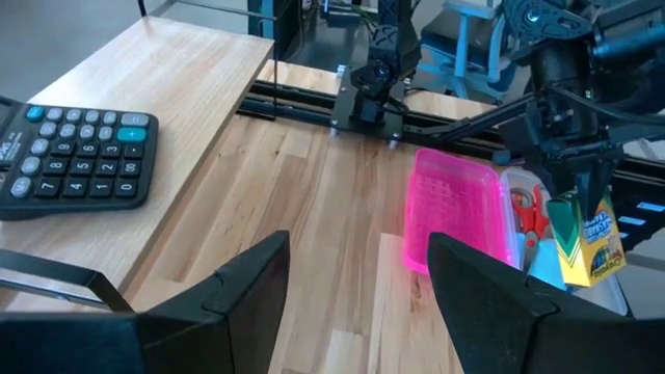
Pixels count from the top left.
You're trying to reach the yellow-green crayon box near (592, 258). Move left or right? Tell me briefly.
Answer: Easy: right.
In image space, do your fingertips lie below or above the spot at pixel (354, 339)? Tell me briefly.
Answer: In the photo, the fingertips are above the spot at pixel (354, 339).
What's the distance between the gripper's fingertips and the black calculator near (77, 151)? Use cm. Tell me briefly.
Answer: The black calculator near (77, 151) is 29.3 centimeters away.
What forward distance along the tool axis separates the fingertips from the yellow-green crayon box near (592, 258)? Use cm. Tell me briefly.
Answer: 23.5 centimeters in the pointing direction.
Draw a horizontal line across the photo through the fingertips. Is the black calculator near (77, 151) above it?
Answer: Yes.
